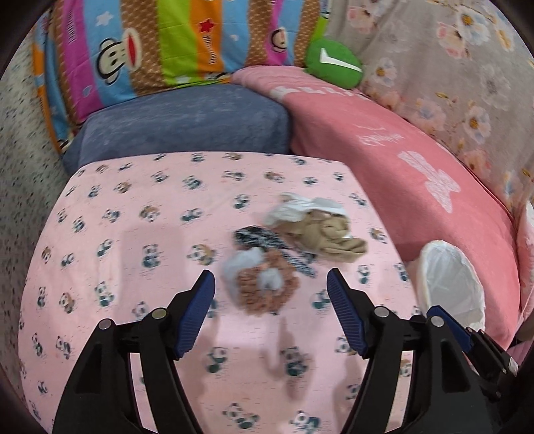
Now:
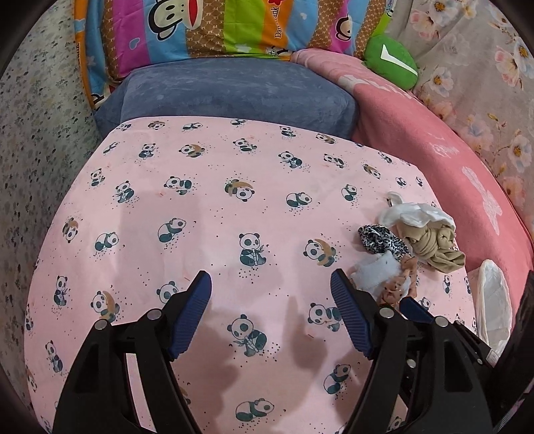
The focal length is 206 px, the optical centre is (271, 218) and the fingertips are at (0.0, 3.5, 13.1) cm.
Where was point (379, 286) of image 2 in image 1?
[236, 279]
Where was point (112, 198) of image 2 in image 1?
[71, 230]
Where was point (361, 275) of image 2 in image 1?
[224, 271]
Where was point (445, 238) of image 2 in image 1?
[331, 228]
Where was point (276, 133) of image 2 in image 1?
[187, 161]
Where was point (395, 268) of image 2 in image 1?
[256, 262]
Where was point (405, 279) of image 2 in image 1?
[261, 270]
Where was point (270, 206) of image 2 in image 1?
[168, 224]
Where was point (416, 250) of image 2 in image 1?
[305, 244]
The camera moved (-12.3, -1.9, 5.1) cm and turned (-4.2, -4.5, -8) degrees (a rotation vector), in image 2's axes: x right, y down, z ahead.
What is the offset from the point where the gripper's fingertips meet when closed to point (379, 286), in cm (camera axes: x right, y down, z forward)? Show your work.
In image 1: (236, 279)
Lens distortion: too large to triangulate
Estimated depth: about 15.8 cm
Right of the camera: about 9.6 cm
Down from the camera: about 6.0 cm
From the fingertips = (right, down, depth) - fingertips = (9.6, 6.0, 15.8) - (0.0, 3.5, 13.1) = (9.6, 2.5, 2.7) cm
Between the fingers? no
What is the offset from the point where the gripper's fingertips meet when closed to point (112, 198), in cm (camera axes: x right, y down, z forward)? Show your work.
In image 1: (71, 230)
Lens distortion: too large to triangulate
Estimated depth: about 19.6 cm
Right of the camera: about -19.5 cm
Down from the camera: about -2.5 cm
From the fingertips = (right, down, depth) - fingertips = (-19.5, -2.5, 19.6) - (0.0, 3.5, 13.1) = (-19.5, -6.0, 6.5) cm
Between the fingers? no
